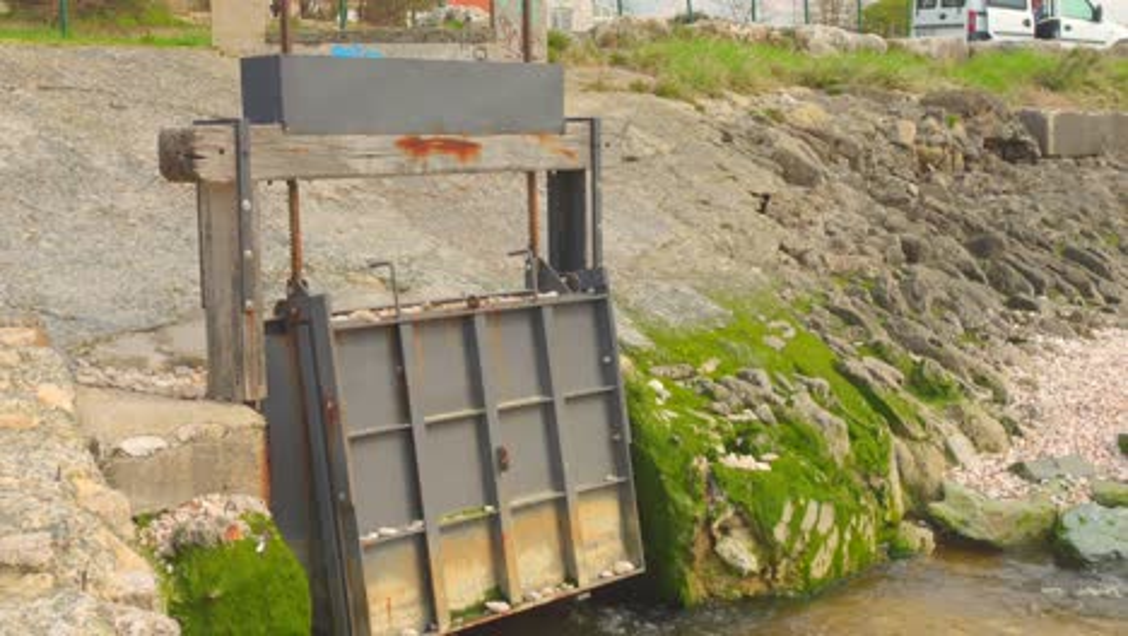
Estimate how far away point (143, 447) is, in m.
7.498
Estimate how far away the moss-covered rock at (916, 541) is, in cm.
1119.9
